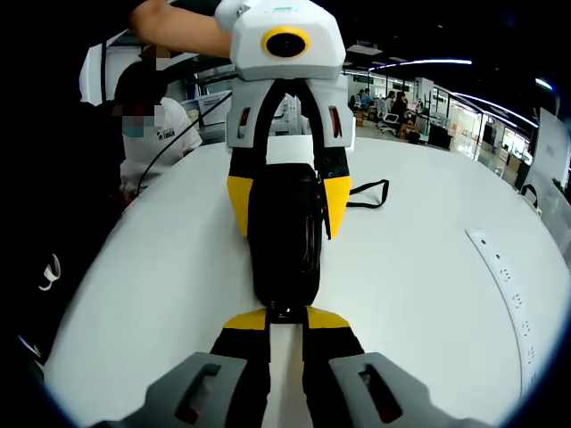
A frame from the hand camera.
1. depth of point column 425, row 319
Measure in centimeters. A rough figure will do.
Roughly 10 cm from the viewpoint.
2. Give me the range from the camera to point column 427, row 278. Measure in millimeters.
Roughly 133 mm.
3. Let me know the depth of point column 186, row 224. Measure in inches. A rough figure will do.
The camera is 8 in from point column 186, row 224.
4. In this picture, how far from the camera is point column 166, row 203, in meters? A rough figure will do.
About 0.26 m from the camera.
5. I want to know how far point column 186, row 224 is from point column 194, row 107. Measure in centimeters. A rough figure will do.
I'd say 132 cm.
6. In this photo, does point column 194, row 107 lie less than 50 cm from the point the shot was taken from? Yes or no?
No
